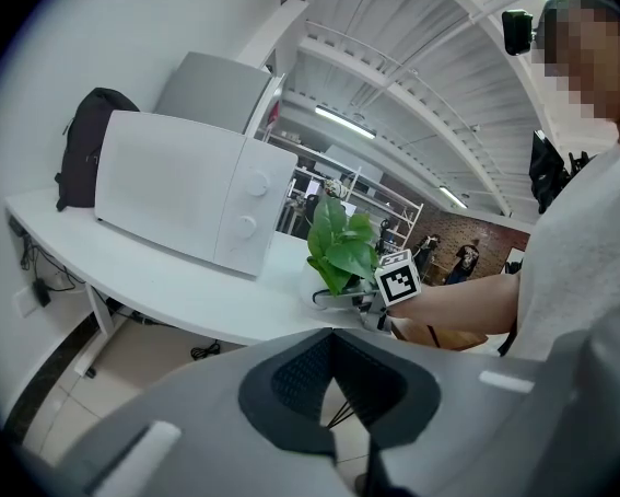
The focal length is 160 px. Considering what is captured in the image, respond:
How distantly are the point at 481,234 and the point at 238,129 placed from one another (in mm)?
5172

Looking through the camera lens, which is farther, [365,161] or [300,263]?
[365,161]

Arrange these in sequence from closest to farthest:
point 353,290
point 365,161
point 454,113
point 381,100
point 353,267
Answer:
1. point 353,267
2. point 353,290
3. point 454,113
4. point 381,100
5. point 365,161

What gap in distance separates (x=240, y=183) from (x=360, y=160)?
4.576 metres

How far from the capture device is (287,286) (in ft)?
1.175

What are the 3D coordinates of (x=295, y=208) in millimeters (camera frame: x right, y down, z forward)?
(-211, -578, 2377)

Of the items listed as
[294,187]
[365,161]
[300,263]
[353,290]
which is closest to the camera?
[353,290]

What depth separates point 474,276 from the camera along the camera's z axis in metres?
2.897

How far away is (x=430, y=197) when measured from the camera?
3979mm

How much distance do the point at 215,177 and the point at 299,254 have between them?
0.371m

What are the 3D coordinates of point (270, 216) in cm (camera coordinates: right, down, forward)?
(-6.9, -5.6, 28.5)

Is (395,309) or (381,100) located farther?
(381,100)

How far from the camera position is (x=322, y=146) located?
3894mm

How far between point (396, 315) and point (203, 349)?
1123 millimetres

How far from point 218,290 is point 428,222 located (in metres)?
5.947

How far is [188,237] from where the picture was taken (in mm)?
280

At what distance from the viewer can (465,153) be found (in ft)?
5.989

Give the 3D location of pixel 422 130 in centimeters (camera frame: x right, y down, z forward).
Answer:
(191.9, -210.0, 215.8)

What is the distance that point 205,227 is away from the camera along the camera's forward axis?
27.8cm

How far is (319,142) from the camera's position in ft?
12.533

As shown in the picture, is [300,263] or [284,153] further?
[300,263]

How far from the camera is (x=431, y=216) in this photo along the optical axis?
4.535 meters

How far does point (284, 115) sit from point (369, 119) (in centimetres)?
179.2
